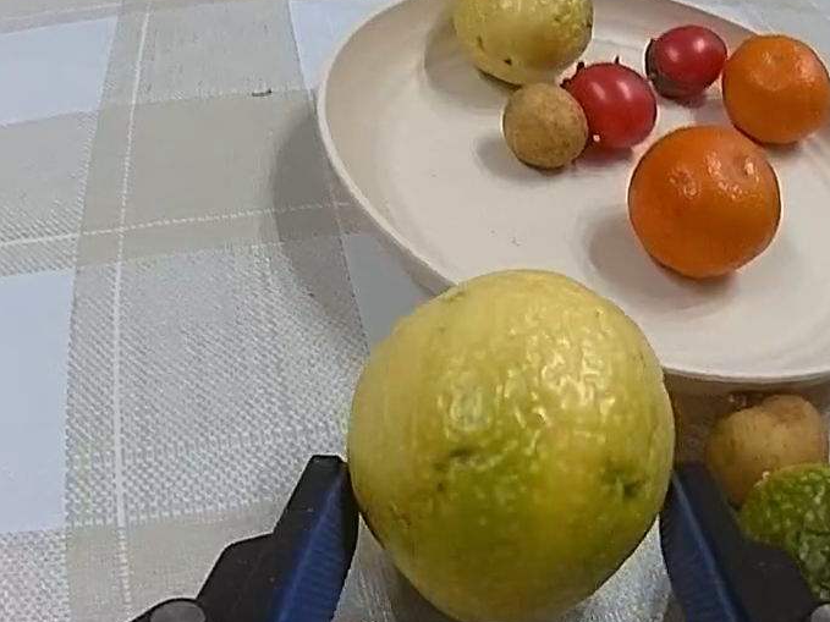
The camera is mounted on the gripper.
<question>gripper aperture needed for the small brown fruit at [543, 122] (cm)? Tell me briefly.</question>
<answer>Approximately 2.5 cm.</answer>
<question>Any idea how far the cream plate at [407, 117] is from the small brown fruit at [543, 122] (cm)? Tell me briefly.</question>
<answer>My estimate is 4.8 cm.</answer>
